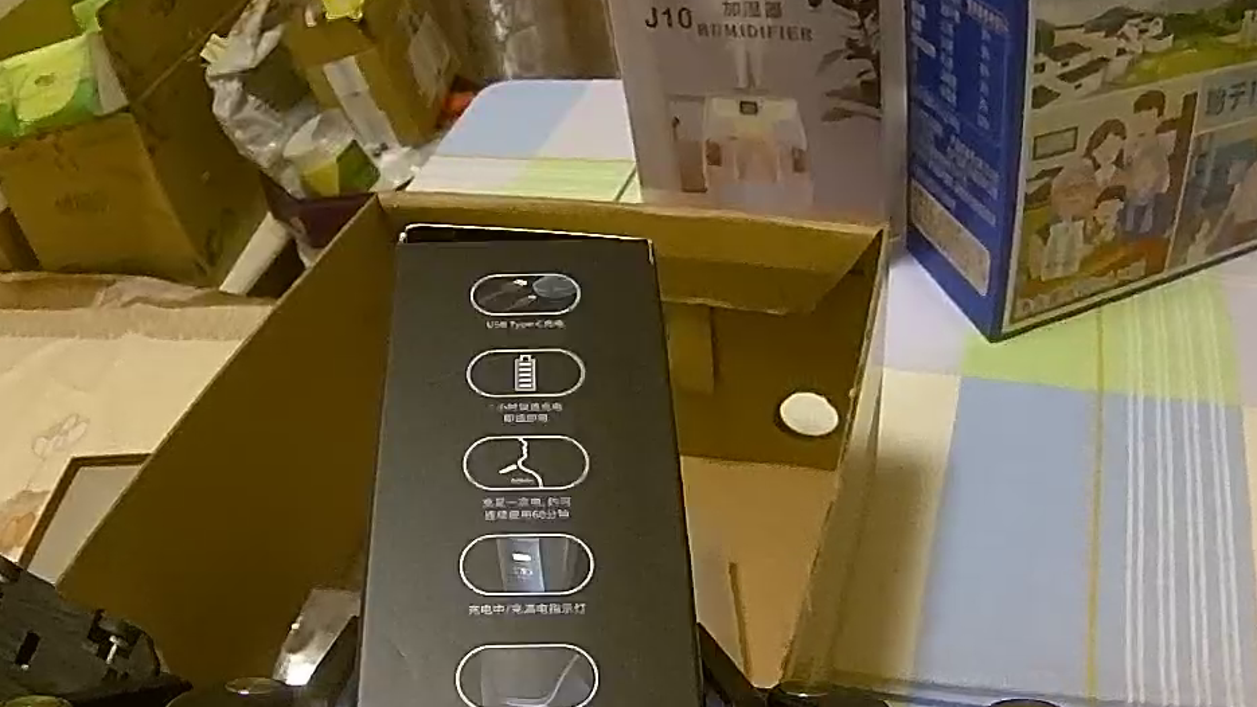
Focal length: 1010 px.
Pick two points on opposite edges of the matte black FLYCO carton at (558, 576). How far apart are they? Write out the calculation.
Actual size: about 3.7 cm
Edges: (369, 573), (690, 579)
Size in the image = sqrt((690 - 369)^2 + (579 - 573)^2) = 321 px
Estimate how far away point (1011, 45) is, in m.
0.356
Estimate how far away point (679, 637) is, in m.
0.109
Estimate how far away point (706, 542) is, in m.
0.404
